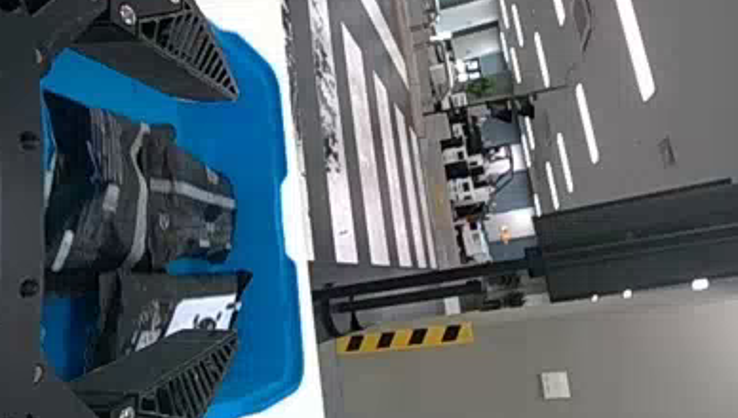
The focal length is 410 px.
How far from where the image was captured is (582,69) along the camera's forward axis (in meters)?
5.82

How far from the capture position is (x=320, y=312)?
2331mm

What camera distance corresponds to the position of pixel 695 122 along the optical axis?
319.8 centimetres

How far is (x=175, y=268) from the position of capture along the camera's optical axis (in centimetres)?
36.7

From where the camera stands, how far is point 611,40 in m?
4.64

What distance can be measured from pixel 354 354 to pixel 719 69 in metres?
3.16

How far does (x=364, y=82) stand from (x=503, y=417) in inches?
125.11

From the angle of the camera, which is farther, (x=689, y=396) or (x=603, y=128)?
(x=603, y=128)

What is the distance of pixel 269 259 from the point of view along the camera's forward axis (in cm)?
39.7

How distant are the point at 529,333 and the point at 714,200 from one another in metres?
1.07

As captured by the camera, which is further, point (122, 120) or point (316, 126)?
point (316, 126)

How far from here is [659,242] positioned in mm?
1354

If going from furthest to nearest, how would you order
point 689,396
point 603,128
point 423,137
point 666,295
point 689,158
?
point 423,137 > point 603,128 > point 689,158 > point 666,295 > point 689,396

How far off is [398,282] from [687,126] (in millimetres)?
3227

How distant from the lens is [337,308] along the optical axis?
2.49 m

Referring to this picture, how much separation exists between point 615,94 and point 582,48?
1207 mm

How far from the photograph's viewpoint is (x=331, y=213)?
2.76 m

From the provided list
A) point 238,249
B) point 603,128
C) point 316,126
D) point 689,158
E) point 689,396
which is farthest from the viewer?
point 603,128

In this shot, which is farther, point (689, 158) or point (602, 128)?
point (602, 128)

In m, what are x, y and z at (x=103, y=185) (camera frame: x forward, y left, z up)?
(0.248, 0.155, 0.014)

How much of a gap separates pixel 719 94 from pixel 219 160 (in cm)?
365.8

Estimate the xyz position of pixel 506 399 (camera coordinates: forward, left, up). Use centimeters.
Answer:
(209.7, -71.7, -99.5)

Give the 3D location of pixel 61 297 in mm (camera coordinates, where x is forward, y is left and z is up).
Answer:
(261, 189, -55)
